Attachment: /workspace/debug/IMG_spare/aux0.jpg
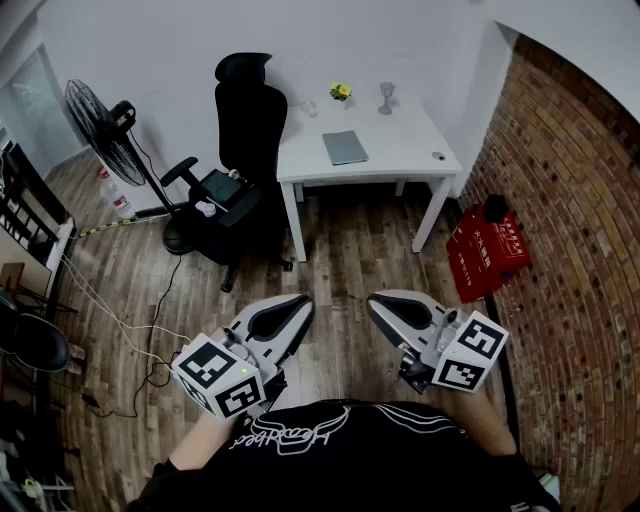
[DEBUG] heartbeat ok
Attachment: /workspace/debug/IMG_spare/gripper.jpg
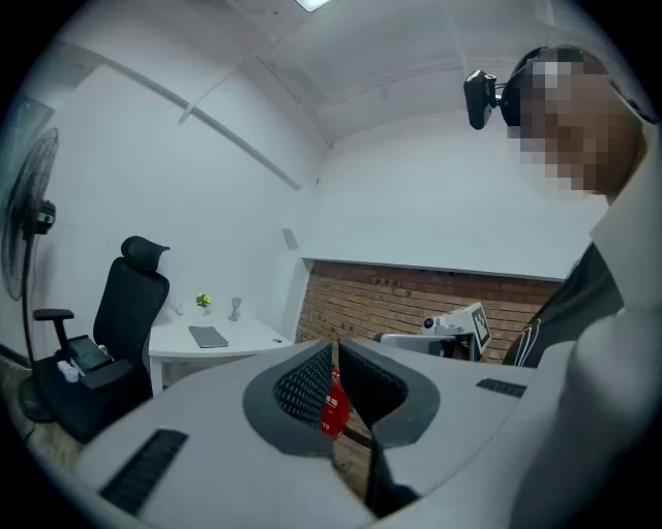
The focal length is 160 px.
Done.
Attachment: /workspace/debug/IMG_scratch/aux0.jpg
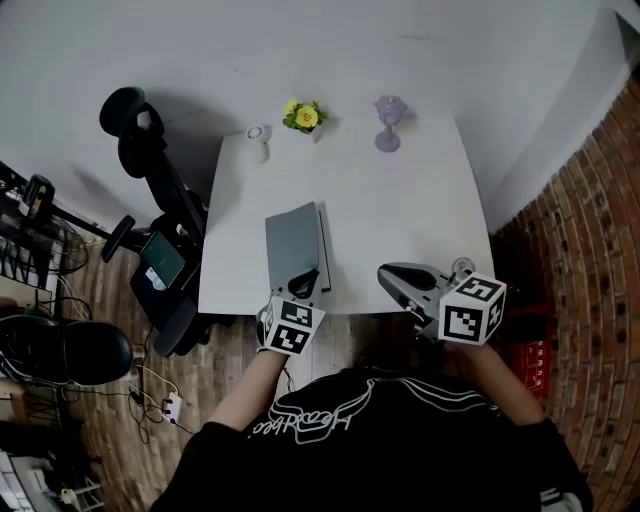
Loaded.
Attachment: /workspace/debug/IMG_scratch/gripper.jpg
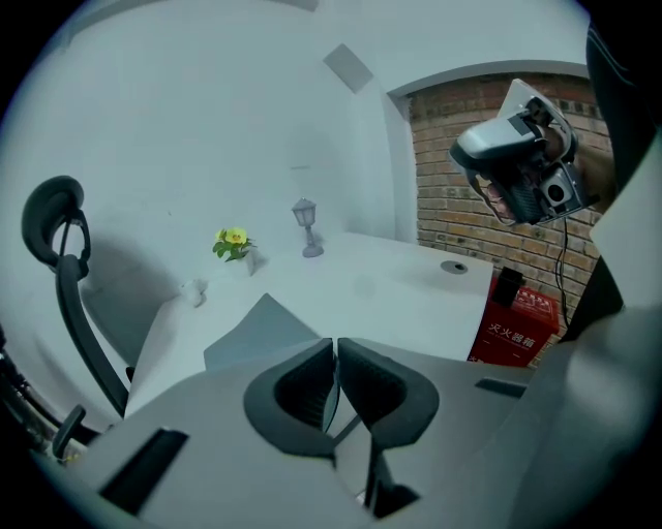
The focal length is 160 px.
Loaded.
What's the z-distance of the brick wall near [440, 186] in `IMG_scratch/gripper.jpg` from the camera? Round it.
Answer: About 0.6 meters.
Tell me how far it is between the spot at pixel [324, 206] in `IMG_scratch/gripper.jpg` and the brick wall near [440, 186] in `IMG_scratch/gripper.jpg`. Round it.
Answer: About 0.6 meters apart.
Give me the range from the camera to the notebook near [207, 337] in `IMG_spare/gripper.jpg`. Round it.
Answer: Roughly 0.6 meters.
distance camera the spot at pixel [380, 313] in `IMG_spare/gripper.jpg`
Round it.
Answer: It's roughly 1.1 meters from the lens.
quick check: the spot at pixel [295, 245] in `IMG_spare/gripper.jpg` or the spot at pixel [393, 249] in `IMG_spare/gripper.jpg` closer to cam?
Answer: The spot at pixel [393, 249] in `IMG_spare/gripper.jpg`.
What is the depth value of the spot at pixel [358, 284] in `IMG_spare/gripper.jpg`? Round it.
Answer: It's about 1.2 meters away.
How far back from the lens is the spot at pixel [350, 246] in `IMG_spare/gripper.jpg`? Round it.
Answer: The depth is 1.2 meters.
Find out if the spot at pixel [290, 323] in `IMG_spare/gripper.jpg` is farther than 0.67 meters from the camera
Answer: Yes.
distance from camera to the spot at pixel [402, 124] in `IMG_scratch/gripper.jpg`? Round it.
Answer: 0.6 meters from the camera.
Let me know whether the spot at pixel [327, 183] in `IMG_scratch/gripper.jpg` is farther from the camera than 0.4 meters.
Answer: Yes.
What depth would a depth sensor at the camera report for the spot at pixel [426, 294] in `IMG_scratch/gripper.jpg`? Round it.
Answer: It's roughly 0.3 meters from the lens.
